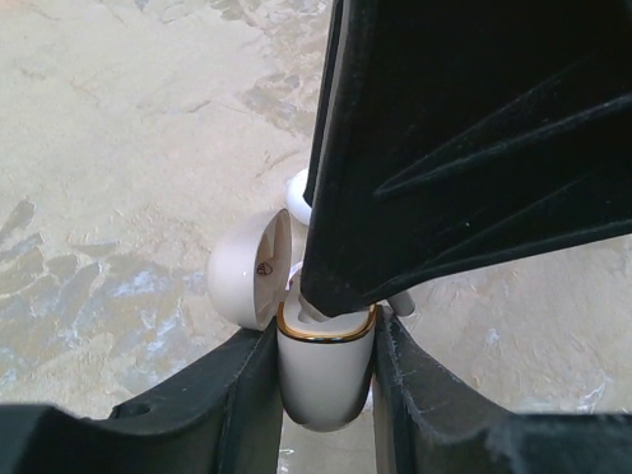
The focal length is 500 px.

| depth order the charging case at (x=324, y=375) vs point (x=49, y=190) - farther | Point (x=49, y=190). |
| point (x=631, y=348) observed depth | 23.3 cm. |
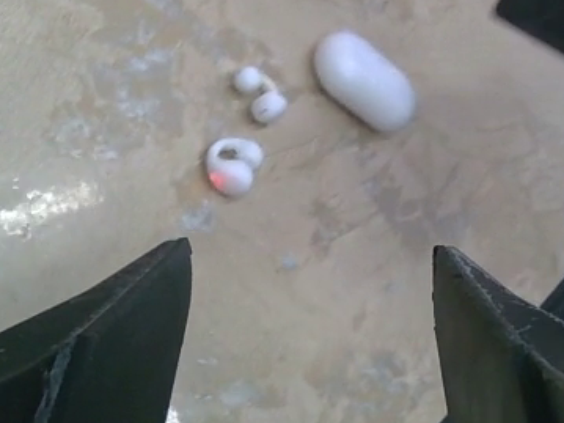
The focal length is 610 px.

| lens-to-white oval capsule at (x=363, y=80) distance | 30.9 cm. |
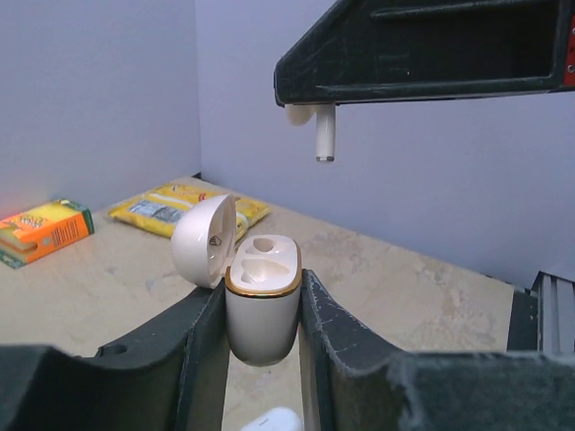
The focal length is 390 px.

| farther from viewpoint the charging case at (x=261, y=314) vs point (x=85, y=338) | Point (x=85, y=338). |
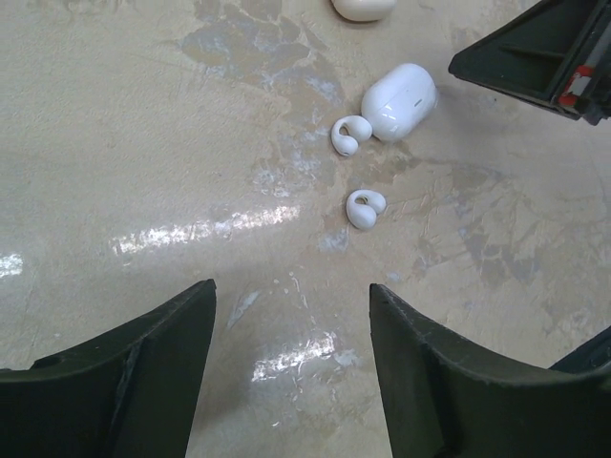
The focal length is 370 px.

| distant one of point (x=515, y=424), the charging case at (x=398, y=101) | The charging case at (x=398, y=101). |
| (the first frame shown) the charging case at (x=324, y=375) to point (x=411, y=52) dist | 6.8 cm. |
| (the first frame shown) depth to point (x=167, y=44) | 39.9 cm. |
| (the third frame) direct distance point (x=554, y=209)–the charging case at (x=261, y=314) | 62.7 cm. |
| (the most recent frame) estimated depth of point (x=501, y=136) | 32.2 cm. |
